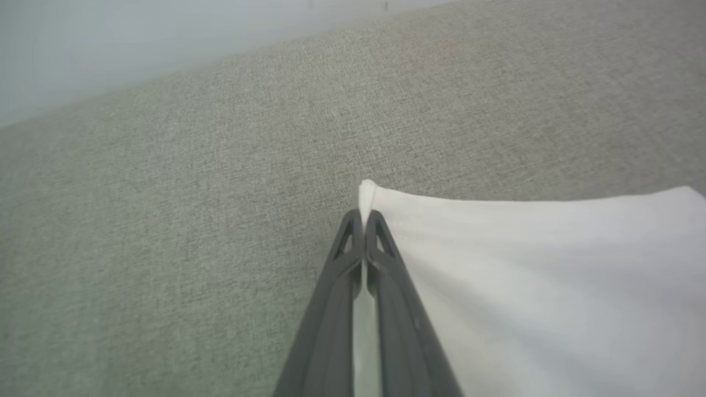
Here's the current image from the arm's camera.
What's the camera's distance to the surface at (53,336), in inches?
The distance from the camera to the surface at (53,336) is 3.9 in.
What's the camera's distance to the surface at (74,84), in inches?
The distance from the camera to the surface at (74,84) is 12.2 in.
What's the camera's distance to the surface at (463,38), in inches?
The distance from the camera to the surface at (463,38) is 6.7 in.
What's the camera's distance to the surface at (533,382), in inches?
The distance from the camera to the surface at (533,382) is 3.3 in.
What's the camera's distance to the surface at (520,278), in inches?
The distance from the camera to the surface at (520,278) is 3.8 in.
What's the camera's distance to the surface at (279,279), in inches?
The distance from the camera to the surface at (279,279) is 4.1 in.
